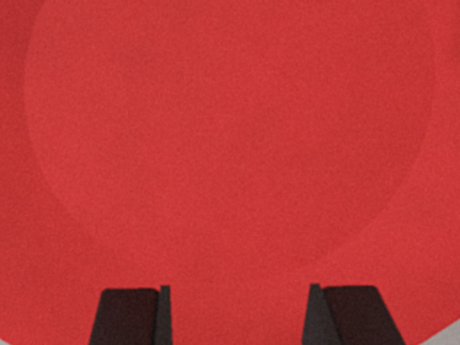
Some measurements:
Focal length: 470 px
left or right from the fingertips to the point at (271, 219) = right
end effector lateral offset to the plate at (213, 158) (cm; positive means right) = -0.4
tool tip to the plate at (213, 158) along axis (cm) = 6.6
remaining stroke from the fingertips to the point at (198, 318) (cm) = 6.0
